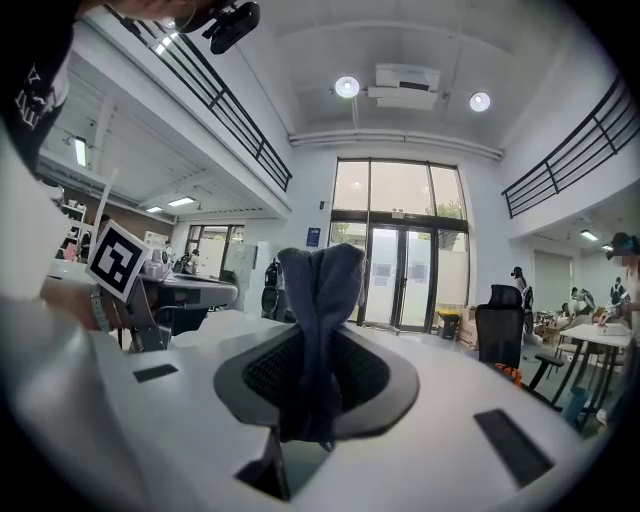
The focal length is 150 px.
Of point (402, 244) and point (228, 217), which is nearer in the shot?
point (402, 244)

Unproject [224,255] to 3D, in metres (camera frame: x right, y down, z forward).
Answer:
(-2.818, 0.106, 4.032)

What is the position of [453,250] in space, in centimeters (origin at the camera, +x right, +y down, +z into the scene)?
(306.7, -3.2, 284.3)

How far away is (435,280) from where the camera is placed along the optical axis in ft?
9.318

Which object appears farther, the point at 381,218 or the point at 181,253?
the point at 181,253

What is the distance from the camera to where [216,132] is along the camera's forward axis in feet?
4.892

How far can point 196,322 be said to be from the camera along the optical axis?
0.168 m

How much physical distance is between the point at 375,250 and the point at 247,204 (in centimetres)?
336.7

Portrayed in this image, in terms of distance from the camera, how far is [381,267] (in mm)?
3225

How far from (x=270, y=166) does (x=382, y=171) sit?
282.2 centimetres

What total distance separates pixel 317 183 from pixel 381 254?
233.9cm

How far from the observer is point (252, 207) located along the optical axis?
3.803 m

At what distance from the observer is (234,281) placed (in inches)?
128.30

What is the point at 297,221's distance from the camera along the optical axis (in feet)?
11.818

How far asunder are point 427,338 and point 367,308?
1413 mm

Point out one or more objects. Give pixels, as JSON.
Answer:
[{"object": "cloth", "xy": [318, 321]}]

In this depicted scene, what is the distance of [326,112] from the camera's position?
352.2 centimetres

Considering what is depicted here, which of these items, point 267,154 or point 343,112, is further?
point 343,112
